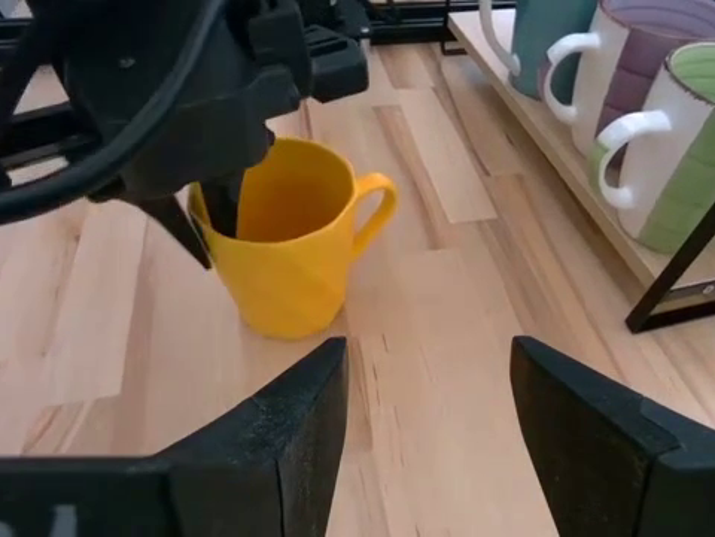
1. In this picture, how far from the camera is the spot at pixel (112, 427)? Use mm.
about 277 mm
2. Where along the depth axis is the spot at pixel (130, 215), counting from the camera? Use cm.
about 38.8 cm
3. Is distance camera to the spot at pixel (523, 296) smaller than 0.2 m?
no
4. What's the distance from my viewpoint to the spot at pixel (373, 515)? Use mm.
about 244 mm
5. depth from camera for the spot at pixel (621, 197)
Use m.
about 0.284 m
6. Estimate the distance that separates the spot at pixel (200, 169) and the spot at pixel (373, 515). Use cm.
about 18.9 cm
